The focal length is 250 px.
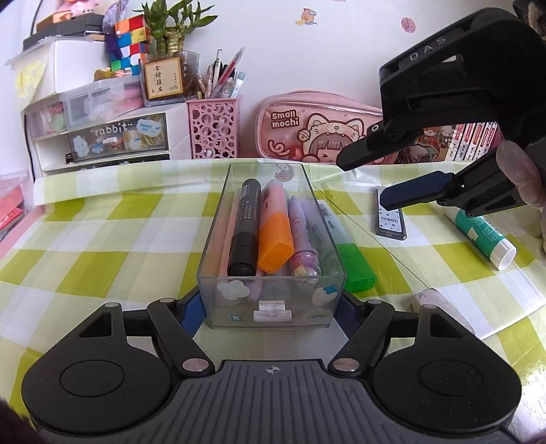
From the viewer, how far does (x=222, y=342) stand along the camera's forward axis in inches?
5.38

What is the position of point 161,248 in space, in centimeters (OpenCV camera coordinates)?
(-9.6, 1.5, 20.6)

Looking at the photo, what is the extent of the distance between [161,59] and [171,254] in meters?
0.285

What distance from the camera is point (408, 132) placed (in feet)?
0.367

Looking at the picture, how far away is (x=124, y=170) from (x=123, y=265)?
129 mm

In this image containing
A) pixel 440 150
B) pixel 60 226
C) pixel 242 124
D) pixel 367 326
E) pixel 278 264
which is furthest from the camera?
pixel 242 124

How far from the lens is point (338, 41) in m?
0.336

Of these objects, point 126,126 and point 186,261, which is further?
point 126,126

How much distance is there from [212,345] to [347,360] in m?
0.096

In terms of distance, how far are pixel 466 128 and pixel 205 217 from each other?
1.181 ft

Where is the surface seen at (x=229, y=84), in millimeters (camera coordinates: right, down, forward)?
(-63, -210, 321)

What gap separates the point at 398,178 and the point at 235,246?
264mm

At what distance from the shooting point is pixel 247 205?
19.9 centimetres

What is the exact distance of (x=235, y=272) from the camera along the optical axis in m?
0.147

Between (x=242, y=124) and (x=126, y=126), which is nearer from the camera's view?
(x=126, y=126)

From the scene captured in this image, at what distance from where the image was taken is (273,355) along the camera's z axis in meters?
0.131

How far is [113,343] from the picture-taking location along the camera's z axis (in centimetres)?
6.2

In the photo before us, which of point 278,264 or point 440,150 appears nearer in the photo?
point 278,264

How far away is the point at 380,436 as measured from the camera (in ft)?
0.115

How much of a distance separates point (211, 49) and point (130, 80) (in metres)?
0.149

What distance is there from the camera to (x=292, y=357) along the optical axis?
130 mm

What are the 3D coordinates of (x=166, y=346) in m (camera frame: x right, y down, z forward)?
(-0.032, 0.035, 0.066)

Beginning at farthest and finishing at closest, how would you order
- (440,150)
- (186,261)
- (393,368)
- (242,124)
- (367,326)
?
(242,124) → (440,150) → (186,261) → (367,326) → (393,368)
